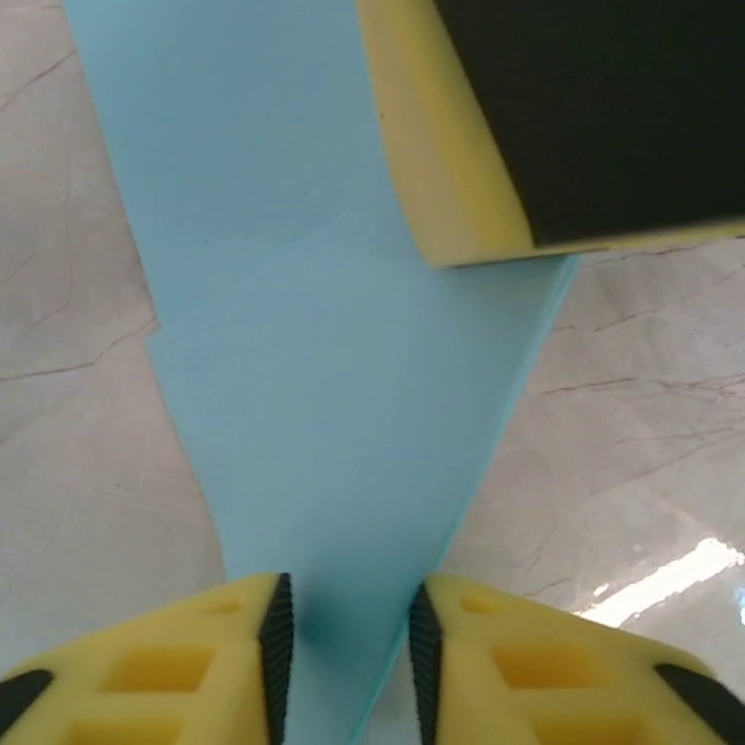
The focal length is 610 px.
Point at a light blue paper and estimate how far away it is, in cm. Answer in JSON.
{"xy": [342, 379], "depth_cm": 10.9}
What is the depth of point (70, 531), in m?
0.111
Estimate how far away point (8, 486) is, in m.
0.112
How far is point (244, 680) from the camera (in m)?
0.061
